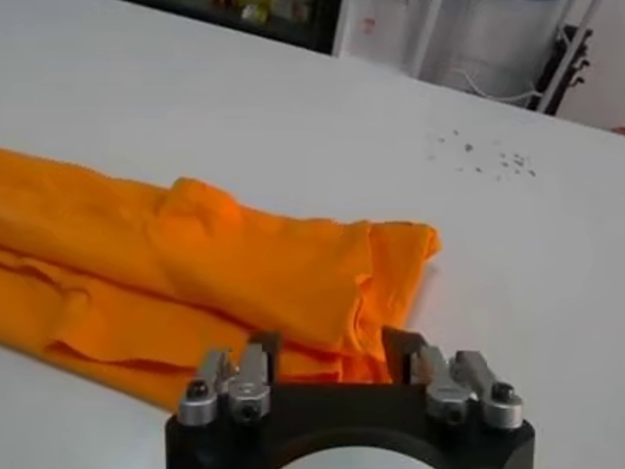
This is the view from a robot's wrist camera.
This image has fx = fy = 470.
nearer item, the surface at 528,413 vs the surface at 387,96	The surface at 528,413.
nearer item, the surface at 261,180 vs the surface at 96,83	The surface at 261,180.
nearer item, the surface at 334,364 vs the surface at 183,192	The surface at 334,364.
